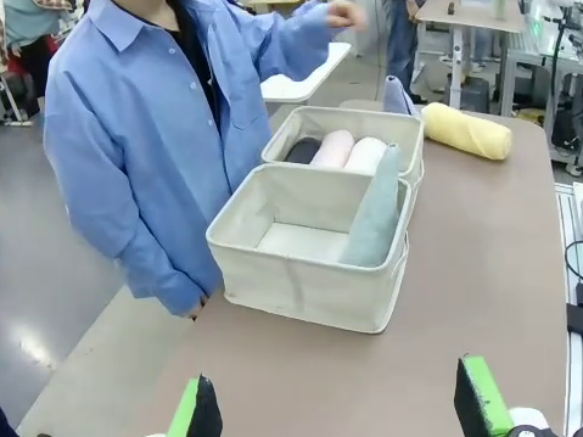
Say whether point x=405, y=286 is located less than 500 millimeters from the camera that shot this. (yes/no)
No
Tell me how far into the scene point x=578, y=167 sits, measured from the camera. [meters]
Looks like 2.370 meters.
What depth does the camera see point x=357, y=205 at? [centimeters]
The camera is 77.6 centimeters from point x=357, y=205.
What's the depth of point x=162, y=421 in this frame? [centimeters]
Roughly 56.8 centimeters from the viewpoint.
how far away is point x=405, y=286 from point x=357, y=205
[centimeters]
I'd say 16.8 centimeters.
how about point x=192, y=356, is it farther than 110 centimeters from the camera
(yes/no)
No
